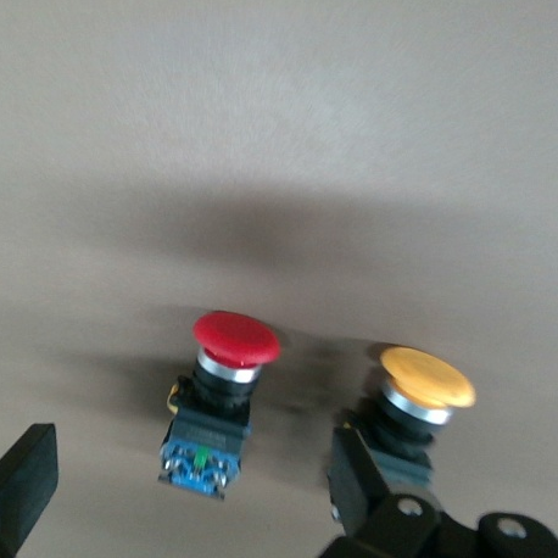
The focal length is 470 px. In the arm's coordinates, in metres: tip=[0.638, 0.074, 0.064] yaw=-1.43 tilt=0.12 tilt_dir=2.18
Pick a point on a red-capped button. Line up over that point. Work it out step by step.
Red-capped button: pixel (233, 339)
Going straight down, the gripper lands at: (214, 387)
Gap right in the image ≈ 0.008 m
Gap up in the image ≈ 0.021 m
Image right, in the arm's axes = (cos(yaw), sin(yaw)) = (cos(-1.43), sin(-1.43)) = (0.140, -0.990)
Image up, in the arm's axes = (-sin(yaw), cos(yaw)) = (0.990, 0.140)
Move = gap right × image right + gap up × image up = 0.008 × (0.140, -0.990) + 0.021 × (0.990, 0.140) = (0.022, -0.005) m
New position = tip + move = (0.638, 0.074) + (0.022, -0.005) = (0.660, 0.069) m
Length of the move = √(0.022² + (-0.005)²) = 0.023 m
Lined up before moving (within 0.02 m)? 0.023 ≥ 0.02, so no
